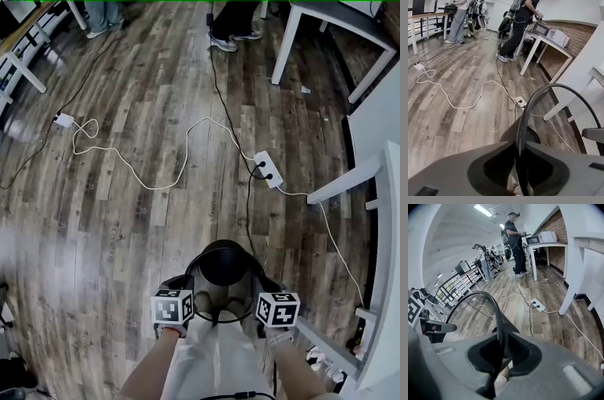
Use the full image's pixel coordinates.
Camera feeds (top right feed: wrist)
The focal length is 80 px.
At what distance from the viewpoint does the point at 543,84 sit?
1.480 meters

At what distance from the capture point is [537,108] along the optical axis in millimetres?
977

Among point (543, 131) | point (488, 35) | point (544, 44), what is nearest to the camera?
point (543, 131)

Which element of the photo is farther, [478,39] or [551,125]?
[478,39]

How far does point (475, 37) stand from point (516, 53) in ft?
5.846

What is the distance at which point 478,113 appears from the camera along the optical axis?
725 mm

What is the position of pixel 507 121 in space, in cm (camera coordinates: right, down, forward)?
(1.3, 23.1, 75.2)

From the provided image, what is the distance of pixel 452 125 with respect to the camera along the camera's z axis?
589 mm

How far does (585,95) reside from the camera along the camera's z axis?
0.795 meters

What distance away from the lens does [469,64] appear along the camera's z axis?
1211mm

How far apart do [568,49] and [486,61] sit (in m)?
1.674

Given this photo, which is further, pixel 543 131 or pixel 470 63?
pixel 470 63

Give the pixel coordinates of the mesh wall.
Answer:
(563, 118)

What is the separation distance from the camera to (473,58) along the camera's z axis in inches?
53.96

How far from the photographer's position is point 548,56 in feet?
5.985

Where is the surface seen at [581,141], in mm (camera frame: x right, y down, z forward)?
(1020, 603, 706)

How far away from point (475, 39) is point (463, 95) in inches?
100.97

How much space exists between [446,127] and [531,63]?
233.6 centimetres
